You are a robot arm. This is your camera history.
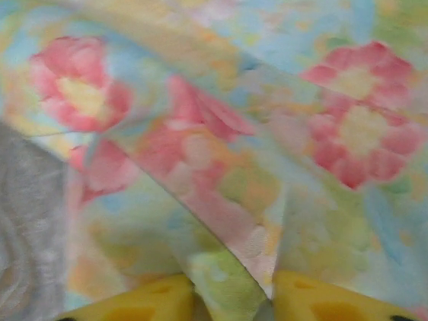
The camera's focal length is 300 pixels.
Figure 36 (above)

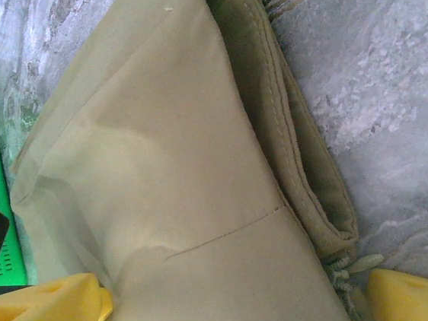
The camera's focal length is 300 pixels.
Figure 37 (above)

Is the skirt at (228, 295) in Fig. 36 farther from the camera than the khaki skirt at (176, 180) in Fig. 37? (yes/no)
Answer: no
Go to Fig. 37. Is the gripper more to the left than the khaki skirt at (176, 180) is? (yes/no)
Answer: no
